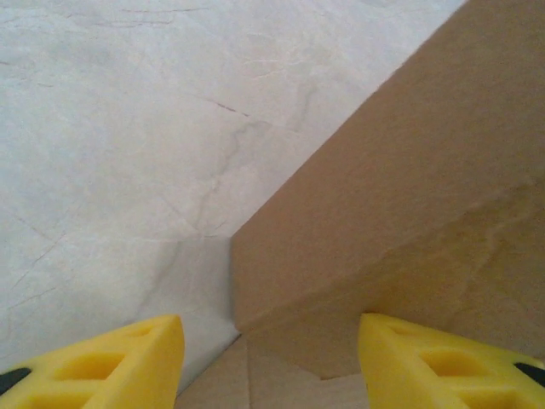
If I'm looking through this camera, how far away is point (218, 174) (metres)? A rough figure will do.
0.16
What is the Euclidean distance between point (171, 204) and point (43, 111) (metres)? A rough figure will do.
0.06
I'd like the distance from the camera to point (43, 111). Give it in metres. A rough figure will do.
0.13
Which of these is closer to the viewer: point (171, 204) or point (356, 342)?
point (356, 342)
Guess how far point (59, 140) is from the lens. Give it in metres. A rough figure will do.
0.13
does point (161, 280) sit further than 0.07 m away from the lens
Yep.
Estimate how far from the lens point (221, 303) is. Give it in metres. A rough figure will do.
0.14
